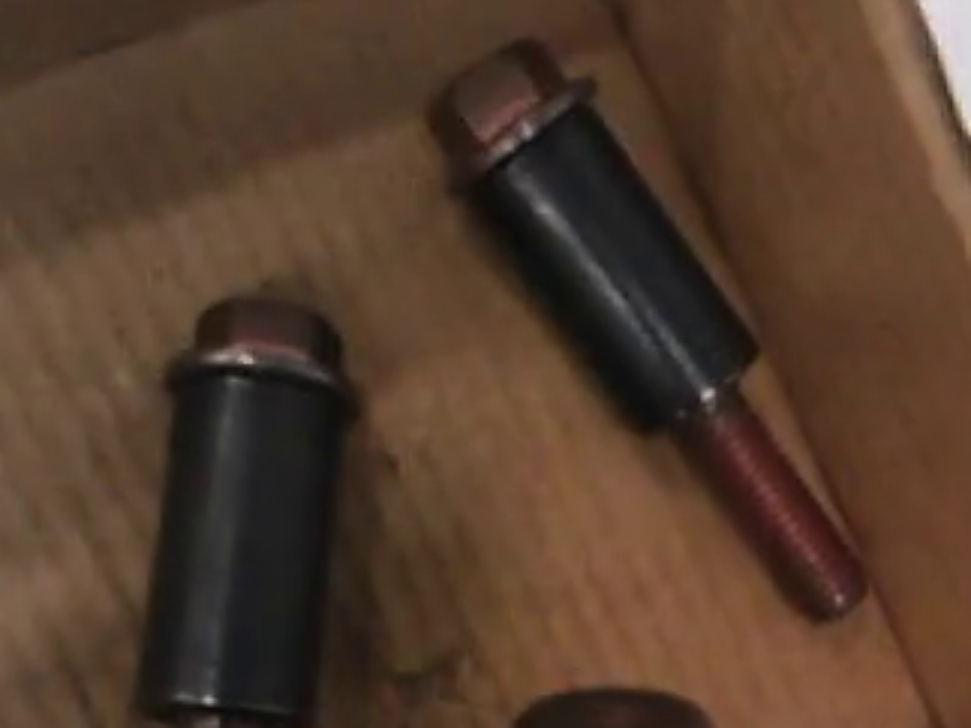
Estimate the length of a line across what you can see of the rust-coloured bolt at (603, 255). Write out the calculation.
Real size ~ 7.5 cm
Opposite edges: (479, 61), (833, 617)
Apparent size = sqrt((833 - 479)**2 + (617 - 61)**2) = 659 px
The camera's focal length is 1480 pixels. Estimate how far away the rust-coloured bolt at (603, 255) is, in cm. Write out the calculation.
Depth = focal length * real size / apparent size = 1480 * 7.5 / 659 = 16.8 cm
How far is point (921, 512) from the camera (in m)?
0.17
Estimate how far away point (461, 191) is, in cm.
17.0
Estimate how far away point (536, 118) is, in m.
0.16
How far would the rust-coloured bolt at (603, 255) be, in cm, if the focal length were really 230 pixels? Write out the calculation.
Depth = focal length * real size / apparent size = 230 * 7.5 / 659 = 2.6 cm
